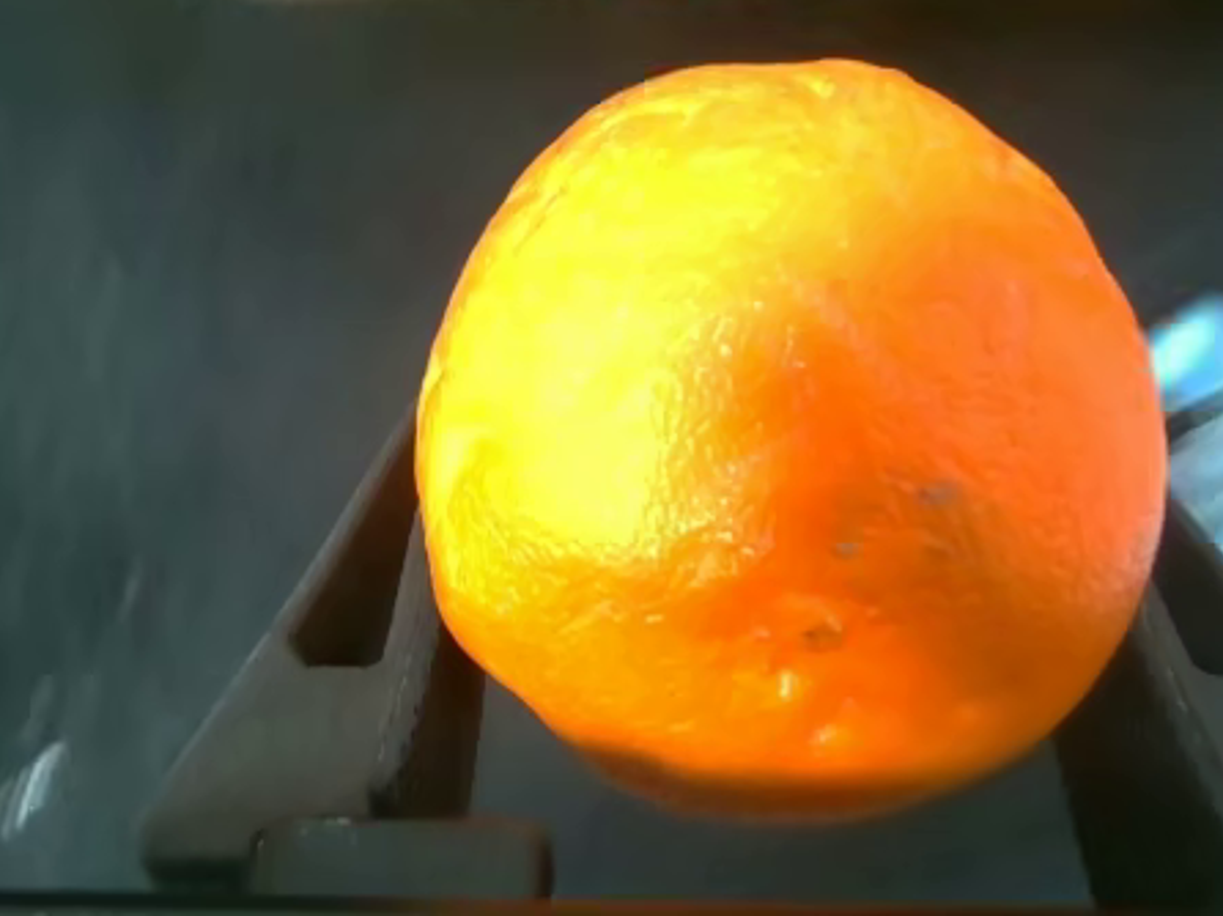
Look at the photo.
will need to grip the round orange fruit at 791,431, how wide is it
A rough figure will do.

62 millimeters

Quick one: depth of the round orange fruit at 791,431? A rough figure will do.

61 millimeters

